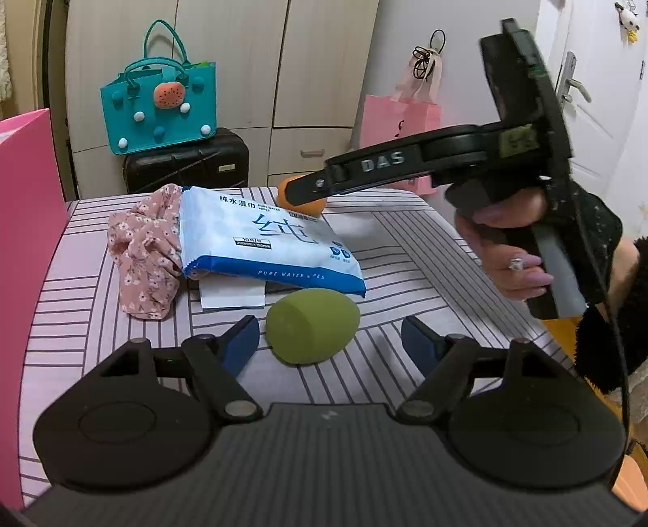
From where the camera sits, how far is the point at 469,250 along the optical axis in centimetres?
29.3

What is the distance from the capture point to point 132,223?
159 mm

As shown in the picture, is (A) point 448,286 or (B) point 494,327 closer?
(B) point 494,327

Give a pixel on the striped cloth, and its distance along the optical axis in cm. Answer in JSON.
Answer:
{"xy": [404, 260], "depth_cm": 25.9}

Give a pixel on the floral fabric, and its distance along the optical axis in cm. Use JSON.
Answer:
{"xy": [141, 251], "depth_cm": 13.8}

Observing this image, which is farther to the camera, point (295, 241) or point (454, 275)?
point (454, 275)

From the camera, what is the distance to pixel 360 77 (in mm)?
1024

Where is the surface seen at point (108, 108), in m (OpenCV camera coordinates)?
(-0.529, -0.342, 0.529)

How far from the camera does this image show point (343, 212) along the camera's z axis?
305 mm

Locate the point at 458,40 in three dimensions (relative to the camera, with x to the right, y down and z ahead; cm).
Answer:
(36.5, -58.3, 63.3)

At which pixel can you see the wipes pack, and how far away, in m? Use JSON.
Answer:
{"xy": [259, 239], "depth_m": 0.171}

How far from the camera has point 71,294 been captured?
154mm

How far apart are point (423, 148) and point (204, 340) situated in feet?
0.416

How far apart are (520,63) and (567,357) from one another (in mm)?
231

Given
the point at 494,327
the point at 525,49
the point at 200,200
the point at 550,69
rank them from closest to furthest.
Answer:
the point at 525,49 → the point at 200,200 → the point at 494,327 → the point at 550,69

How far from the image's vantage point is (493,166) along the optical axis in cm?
13.4

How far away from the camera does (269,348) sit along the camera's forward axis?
16.5 centimetres

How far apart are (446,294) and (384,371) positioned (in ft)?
0.320

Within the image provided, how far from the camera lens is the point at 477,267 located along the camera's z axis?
10.70 inches

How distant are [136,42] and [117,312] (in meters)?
0.864
